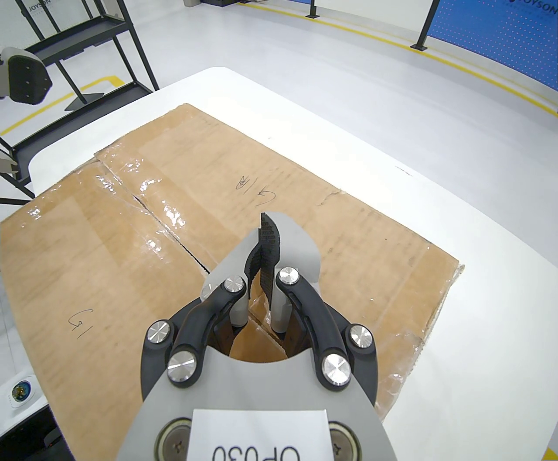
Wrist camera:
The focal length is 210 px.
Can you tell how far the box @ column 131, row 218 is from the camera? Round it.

approximately 17 centimetres

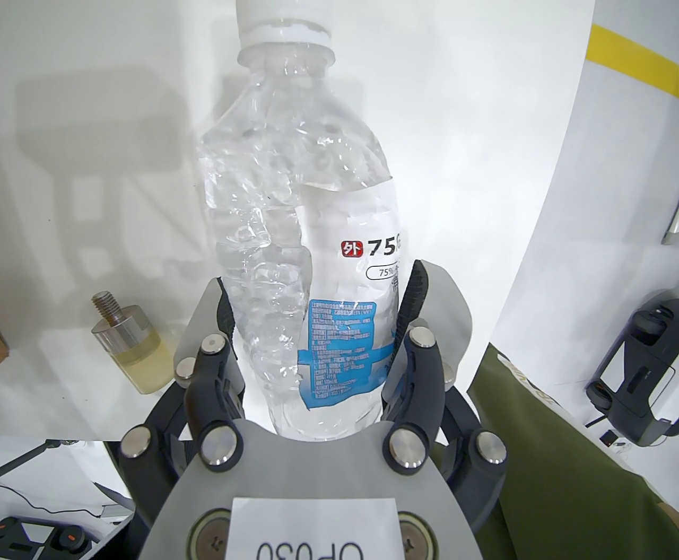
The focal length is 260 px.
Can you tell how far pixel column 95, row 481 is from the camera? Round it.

approximately 63 centimetres

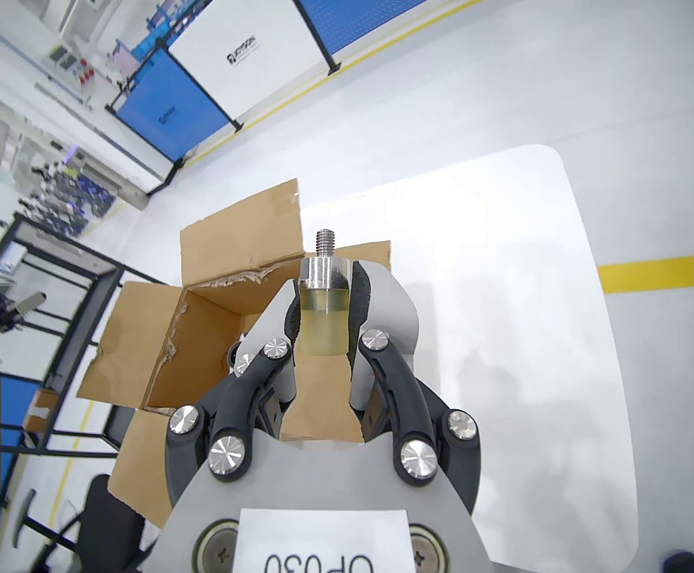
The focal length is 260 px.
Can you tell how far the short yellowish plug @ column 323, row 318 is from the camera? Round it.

approximately 12 centimetres

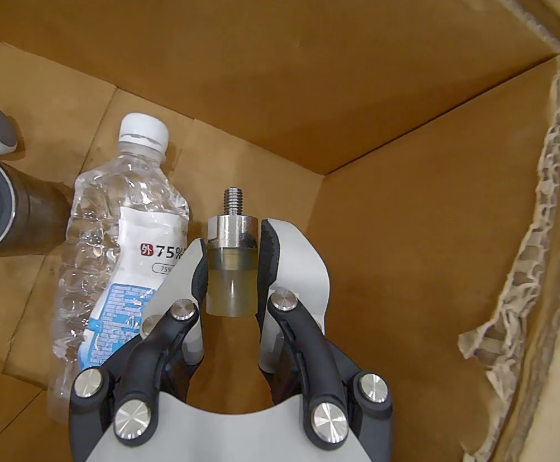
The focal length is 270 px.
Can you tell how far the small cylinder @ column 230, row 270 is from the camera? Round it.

approximately 12 centimetres

